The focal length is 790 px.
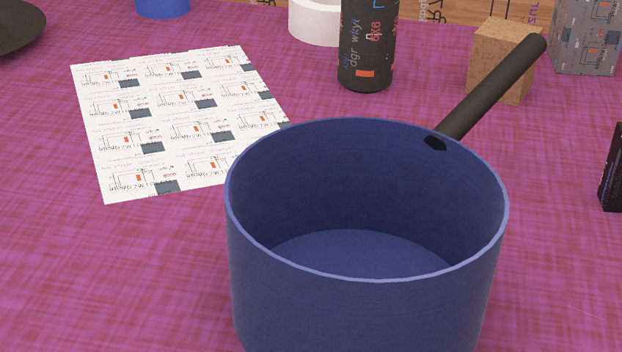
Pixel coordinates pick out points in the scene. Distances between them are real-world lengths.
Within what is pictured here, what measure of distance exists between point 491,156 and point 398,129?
0.208 meters

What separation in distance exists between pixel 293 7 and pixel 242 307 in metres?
0.558

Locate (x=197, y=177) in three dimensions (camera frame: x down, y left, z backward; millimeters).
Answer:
(2, 109, -764)

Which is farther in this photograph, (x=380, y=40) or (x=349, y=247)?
(x=380, y=40)

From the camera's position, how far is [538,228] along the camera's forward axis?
2.342 ft

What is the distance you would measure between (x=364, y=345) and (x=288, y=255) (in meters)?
0.172

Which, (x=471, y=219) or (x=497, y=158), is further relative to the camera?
(x=497, y=158)

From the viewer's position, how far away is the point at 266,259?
1.638 feet

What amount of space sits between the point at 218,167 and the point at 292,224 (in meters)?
0.137

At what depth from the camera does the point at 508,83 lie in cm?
67.5

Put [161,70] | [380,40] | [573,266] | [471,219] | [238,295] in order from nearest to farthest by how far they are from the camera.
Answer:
[238,295], [471,219], [573,266], [380,40], [161,70]

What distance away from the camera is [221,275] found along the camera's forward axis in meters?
0.649

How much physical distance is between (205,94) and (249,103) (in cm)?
5.4

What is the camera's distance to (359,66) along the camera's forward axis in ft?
2.924

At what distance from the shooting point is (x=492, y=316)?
619mm

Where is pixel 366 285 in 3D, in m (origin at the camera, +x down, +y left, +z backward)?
(0.066, -0.033, -0.478)

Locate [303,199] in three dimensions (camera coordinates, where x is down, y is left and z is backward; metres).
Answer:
(0.020, 0.007, -0.668)

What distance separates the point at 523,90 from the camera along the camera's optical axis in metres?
0.899

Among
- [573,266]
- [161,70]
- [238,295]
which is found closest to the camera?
[238,295]

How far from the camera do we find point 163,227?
2.293 ft

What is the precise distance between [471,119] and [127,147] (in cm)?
35.6

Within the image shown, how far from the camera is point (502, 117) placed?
87.9 centimetres
